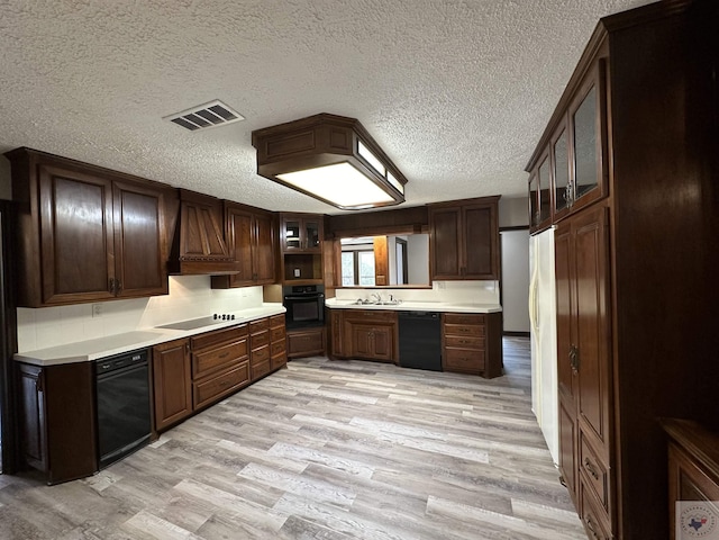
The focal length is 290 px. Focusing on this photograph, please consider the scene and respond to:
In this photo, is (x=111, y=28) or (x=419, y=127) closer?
(x=111, y=28)

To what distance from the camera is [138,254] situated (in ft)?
9.36

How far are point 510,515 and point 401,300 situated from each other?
11.1 ft

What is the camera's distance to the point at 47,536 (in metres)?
1.70

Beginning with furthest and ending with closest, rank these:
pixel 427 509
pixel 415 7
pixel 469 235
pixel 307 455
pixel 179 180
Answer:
pixel 469 235
pixel 179 180
pixel 307 455
pixel 427 509
pixel 415 7

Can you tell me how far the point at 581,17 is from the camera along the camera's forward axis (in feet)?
3.59

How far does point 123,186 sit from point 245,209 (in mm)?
1618

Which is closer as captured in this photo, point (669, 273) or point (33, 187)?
point (669, 273)

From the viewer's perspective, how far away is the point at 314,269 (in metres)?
5.32

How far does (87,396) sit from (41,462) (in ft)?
1.84

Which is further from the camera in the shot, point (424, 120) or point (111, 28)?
point (424, 120)

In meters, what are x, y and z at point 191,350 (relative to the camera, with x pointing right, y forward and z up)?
(-1.73, 3.02, -0.83)

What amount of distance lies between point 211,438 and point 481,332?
331cm

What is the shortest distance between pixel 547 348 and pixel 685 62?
1730mm

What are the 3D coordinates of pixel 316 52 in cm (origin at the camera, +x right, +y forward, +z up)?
(-18, 123, 91)

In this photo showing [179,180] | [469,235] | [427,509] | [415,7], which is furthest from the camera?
[469,235]

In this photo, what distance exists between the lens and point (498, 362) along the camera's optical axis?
13.0ft

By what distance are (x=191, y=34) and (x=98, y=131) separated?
4.22ft

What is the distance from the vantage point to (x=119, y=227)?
2688 mm

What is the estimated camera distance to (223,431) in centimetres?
277

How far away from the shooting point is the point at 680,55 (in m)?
1.10

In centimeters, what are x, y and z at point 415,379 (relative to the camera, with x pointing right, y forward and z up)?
(75, 393, -147)

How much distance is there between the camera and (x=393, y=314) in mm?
4453
